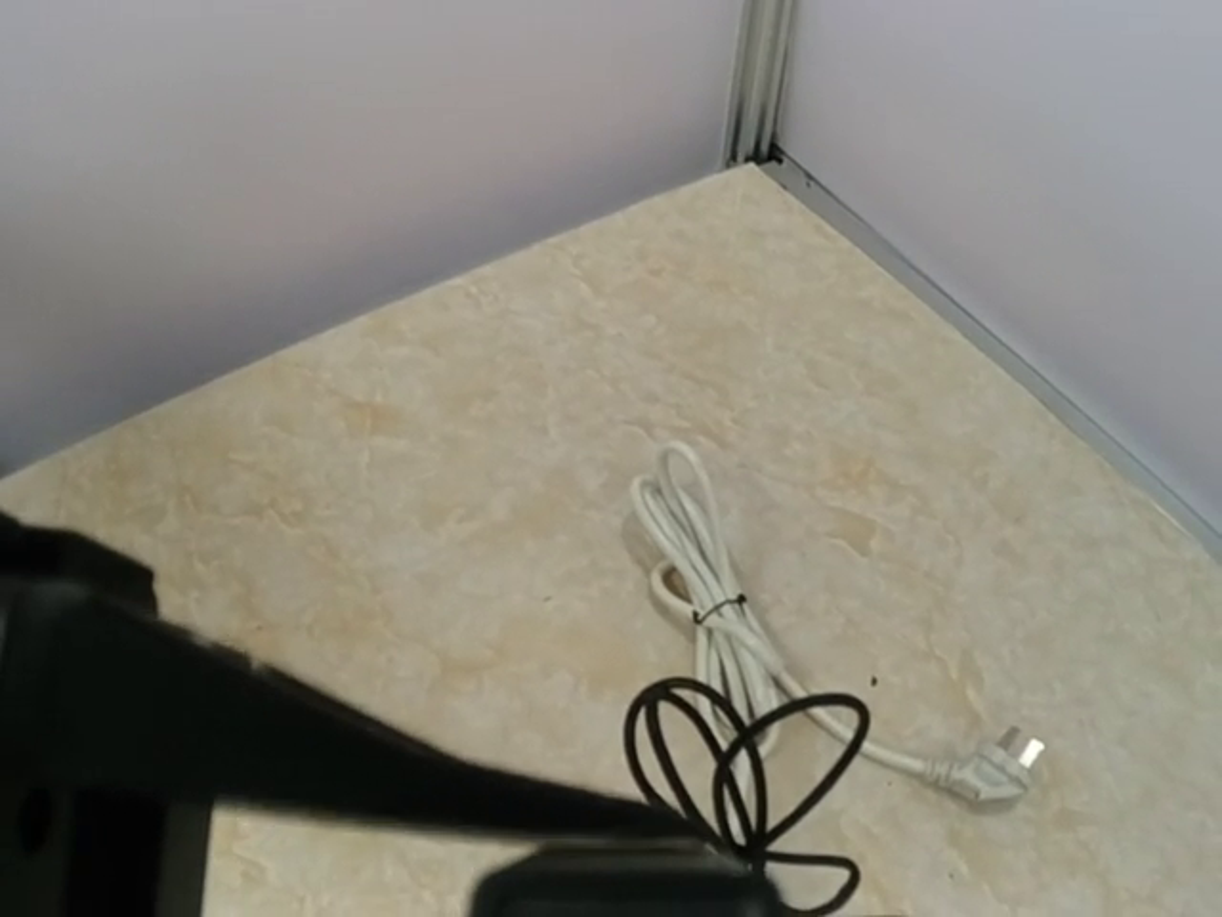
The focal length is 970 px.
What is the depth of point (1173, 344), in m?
0.585
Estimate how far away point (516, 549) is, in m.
0.572
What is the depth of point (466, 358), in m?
0.667
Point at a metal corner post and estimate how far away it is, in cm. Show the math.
Position in the image: (753, 115)
Endpoints: (734, 79), (782, 86)
Size in pixels = √((782 - 734)² + (86 - 79)²) = 49 px
Physical size ≈ 4.2 cm
Depth = focal length · physical size / size in pixels = 970 · 4.2 / 49 = 83.1 cm
